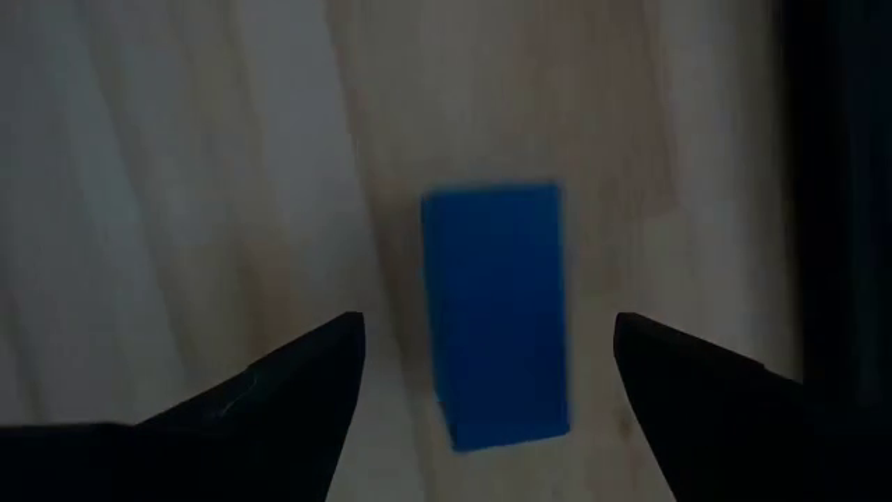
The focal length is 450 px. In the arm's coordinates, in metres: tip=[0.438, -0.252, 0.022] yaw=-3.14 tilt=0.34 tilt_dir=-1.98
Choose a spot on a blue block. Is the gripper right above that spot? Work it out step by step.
Blue block: at (498, 314)
Going straight down, the gripper lands at: (493, 330)
Gap right in the image ≈ -0.003 m
Gap up in the image ≈ 0.007 m
Image right, in the arm's axes = (cos(yaw), sin(yaw)) = (cos(-3.14), sin(-3.14)) = (-1.000, -0.002)
Image up, in the arm's axes = (-sin(yaw), cos(yaw)) = (0.002, -1.000)
Move = gap right × image right + gap up × image up = -0.003 × (-1.000, -0.002) + 0.007 × (0.002, -1.000) = (0.003, -0.007) m
Goal = tip + move = (0.438, -0.252) + (0.003, -0.007) = (0.441, -0.259) m
Length of the move = √(0.003² + (-0.007)²) = 0.008 m
Lined up (within 0.02 m)? 0.008 < 0.02, so yes
